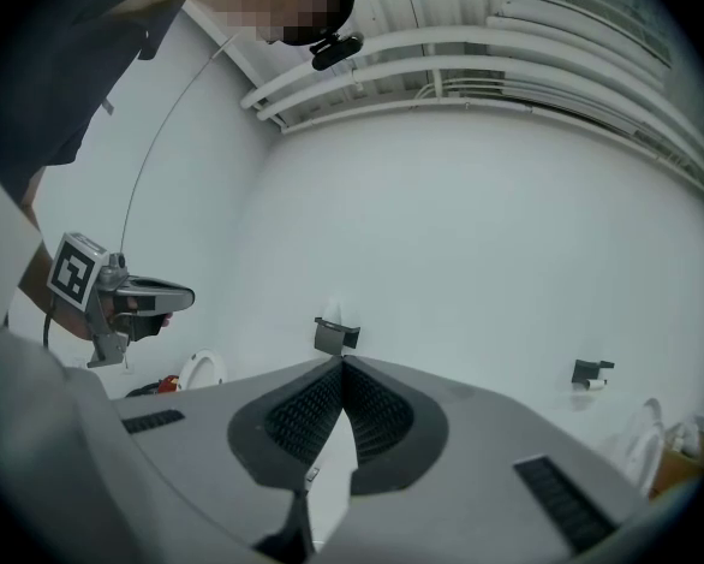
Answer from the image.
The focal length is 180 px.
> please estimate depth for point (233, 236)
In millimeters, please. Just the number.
1412
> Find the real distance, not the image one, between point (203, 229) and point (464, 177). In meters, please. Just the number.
1.832
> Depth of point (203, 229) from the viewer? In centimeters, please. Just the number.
115.9
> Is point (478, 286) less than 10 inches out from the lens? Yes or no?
no
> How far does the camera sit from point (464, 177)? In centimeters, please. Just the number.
78.7
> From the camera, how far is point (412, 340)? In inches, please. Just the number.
29.2
